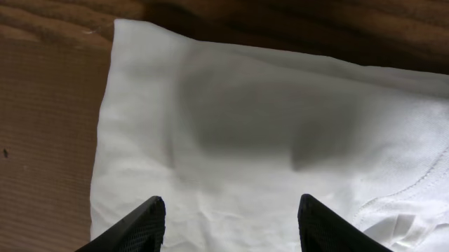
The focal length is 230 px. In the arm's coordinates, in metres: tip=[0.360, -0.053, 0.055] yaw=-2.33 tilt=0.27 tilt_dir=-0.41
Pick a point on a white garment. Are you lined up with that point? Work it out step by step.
White garment: pixel (242, 127)
Spot straight below the gripper: (230, 172)
Offset right in the image ≈ 0.006 m
Offset up in the image ≈ 0.026 m
Image right, in the arm's axes = (cos(yaw), sin(yaw)) = (cos(-2.33), sin(-2.33)) = (-0.688, -0.725)
Image up, in the arm's axes = (-sin(yaw), cos(yaw)) = (0.725, -0.688)
Move = offset right × image right + offset up × image up = 0.006 × (-0.688, -0.725) + 0.026 × (0.725, -0.688) = (0.015, -0.022) m
Target = tip + move = (0.360, -0.053) + (0.015, -0.022) = (0.375, -0.075) m
Length of the move = √(0.015² + (-0.022)²) = 0.027 m
Lined up (within 0.02 m)? 0.027 ≥ 0.02, so no
